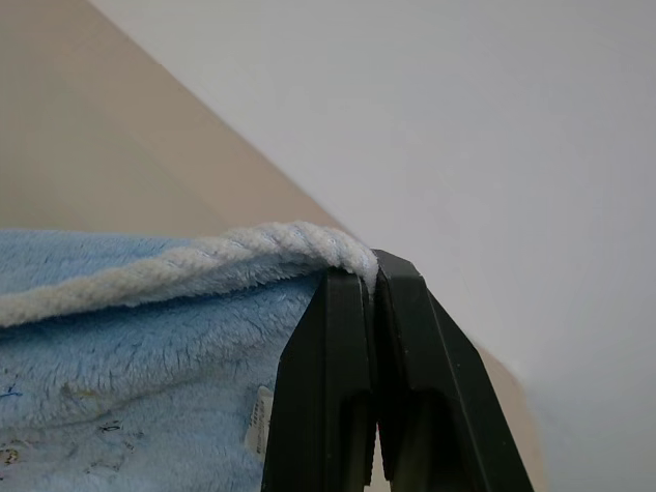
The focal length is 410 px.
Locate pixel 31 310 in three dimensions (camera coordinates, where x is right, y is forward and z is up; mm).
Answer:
(-60, 81, -13)

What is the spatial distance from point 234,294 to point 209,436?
51 mm

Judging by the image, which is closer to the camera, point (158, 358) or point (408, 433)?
point (408, 433)

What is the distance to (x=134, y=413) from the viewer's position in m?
0.104

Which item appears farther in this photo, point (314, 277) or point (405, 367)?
point (314, 277)

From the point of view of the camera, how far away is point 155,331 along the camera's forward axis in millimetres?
91

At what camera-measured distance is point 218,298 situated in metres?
0.090

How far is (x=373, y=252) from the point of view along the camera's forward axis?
0.282 ft

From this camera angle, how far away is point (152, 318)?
0.299ft

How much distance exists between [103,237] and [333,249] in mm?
60

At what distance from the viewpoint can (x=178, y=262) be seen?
0.078 m

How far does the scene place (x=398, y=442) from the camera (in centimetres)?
6.7

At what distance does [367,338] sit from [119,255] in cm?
6.3

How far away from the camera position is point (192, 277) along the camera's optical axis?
3.13 inches

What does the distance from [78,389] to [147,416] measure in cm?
2.2

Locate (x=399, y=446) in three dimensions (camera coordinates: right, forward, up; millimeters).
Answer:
(12, 67, -33)

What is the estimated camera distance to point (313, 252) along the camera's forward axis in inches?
3.22

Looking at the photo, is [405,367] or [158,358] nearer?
[405,367]

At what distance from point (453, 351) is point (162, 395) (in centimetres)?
7.4

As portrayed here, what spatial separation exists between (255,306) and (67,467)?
0.243 feet

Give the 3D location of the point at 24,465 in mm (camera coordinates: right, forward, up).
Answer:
(-80, 105, -58)
